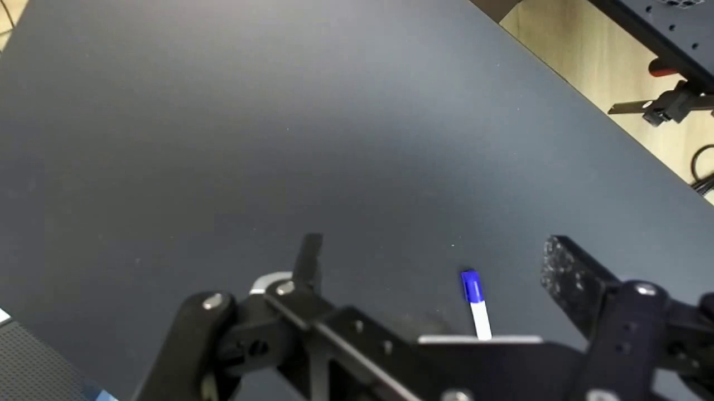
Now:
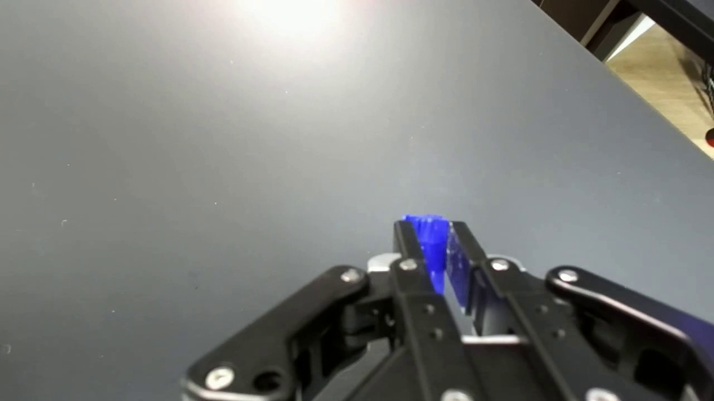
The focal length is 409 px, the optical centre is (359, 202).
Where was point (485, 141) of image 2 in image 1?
[459, 150]
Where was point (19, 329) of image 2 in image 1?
[135, 339]
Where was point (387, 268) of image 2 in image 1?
on the gripper
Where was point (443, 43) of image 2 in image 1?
[415, 67]
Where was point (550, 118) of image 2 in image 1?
[510, 123]
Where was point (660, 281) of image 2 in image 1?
[594, 237]
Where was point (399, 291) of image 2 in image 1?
on the gripper
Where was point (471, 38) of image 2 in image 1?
[438, 59]
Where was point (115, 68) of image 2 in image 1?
[131, 126]
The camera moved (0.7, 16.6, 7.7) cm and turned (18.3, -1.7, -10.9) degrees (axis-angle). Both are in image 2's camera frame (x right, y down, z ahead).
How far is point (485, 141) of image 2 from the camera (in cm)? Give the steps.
Match in image 1: (459, 150)
Lens distortion: small
With the camera's turn undone = (459, 150) rotated by (-18.3, 1.7, 10.9) degrees = (470, 303)
Shift in y = 303 - 141 = 162 px
Pixels from centre = 303 - 202 = 101 px
Depth = (focal length * move down - pixels from centre * move ahead) / shift = (409 * 16.6 - 101 * 7.7) / 162 = (6789.4 - 777.7) / 162 = 6011.7 / 162 = 37.1 cm
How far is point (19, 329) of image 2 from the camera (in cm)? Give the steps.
Match in image 1: (135, 339)
Lens distortion: small
With the camera's turn undone = (135, 339) rotated by (-18.3, 1.7, 10.9) degrees = (78, 448)
Shift in y = 448 - 329 = 119 px
Pixels from centre = 448 - 202 = 246 px
Depth = (focal length * move down - pixels from centre * move ahead) / shift = (409 * 16.6 - 246 * 7.7) / 119 = (6789.4 - 1894.2) / 119 = 4895.2 / 119 = 41.1 cm
